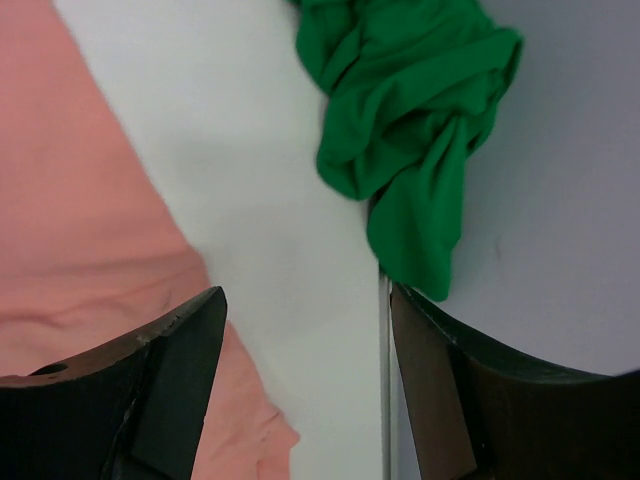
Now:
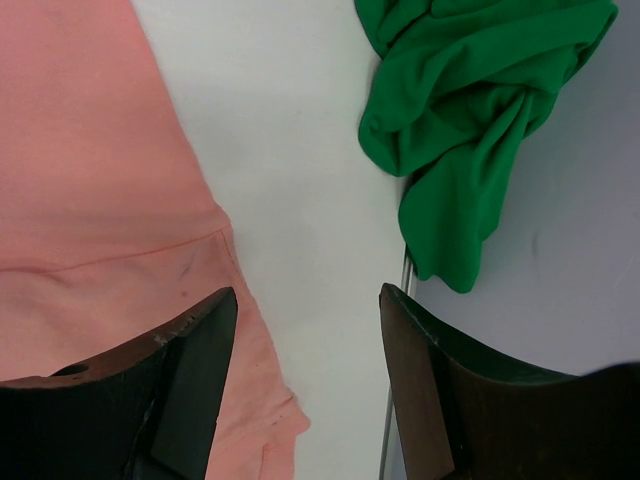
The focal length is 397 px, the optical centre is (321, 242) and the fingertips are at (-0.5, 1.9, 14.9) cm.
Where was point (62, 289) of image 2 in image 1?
[56, 332]
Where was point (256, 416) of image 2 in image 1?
[245, 434]
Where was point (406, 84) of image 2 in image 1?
[351, 119]
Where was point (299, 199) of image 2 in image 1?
[268, 231]
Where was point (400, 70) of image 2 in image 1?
[345, 108]
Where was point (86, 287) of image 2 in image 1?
[77, 328]
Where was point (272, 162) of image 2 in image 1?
[239, 201]
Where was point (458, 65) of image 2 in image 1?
[393, 99]
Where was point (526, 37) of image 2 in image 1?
[444, 71]
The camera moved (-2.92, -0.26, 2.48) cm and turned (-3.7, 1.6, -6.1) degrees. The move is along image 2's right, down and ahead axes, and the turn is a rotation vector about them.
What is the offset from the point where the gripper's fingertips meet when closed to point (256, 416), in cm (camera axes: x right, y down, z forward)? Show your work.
Same point in image 1: (245, 434)
Lens distortion: small
Without the rotation = (245, 434) rotated by (3.7, -1.6, 6.1) degrees = (217, 395)
Disparity in x = 217 - 256 = -39 px
Pixels from centre = 217 - 321 = -104 px
Depth = (focal length * move right - pixels from centre * move ahead) / disparity = (397 * (-2.92) - (-104) * 2.48) / (-39) = (-1159.24 - (-257.92)) / (-39) = -901.32 / (-39) = 23.1 cm
Right of the camera = (x - centre x) * depth / focal length = (256 - 321) * 23.1 / 397 = -3.8 cm
Down from the camera = (y - centre y) * depth / focal length = (416 - 242) * 23.1 / 397 = 10.1 cm
From the fingertips = (right, down, depth) - fingertips = (-3.8, 10.1, 23.1) - (-0.5, 1.9, 14.9) = (-3.3, 8.2, 8.2) cm
Is that point where the fingertips would close? no
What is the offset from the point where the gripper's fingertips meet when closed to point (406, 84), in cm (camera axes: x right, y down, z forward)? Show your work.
Same point in image 1: (351, 119)
Lens distortion: small
Without the rotation = (351, 119) rotated by (3.7, -1.6, 6.1) degrees = (355, 94)
Disparity in x = 355 - 406 = -51 px
Pixels from centre = 355 - 321 = 34 px
Depth = (focal length * move right - pixels from centre * move ahead) / disparity = (397 * (-2.92) - 34 * 2.48) / (-51) = (-1159.24 - 84.32) / (-51) = -1243.56 / (-51) = 24.4 cm
Right of the camera = (x - centre x) * depth / focal length = (406 - 321) * 24.4 / 397 = 5.2 cm
Down from the camera = (y - centre y) * depth / focal length = (84 - 242) * 24.4 / 397 = -9.7 cm
From the fingertips = (right, down, depth) - fingertips = (5.2, -9.7, 24.4) - (-0.5, 1.9, 14.9) = (5.7, -11.6, 9.5) cm
Is that point where the fingertips would close? no
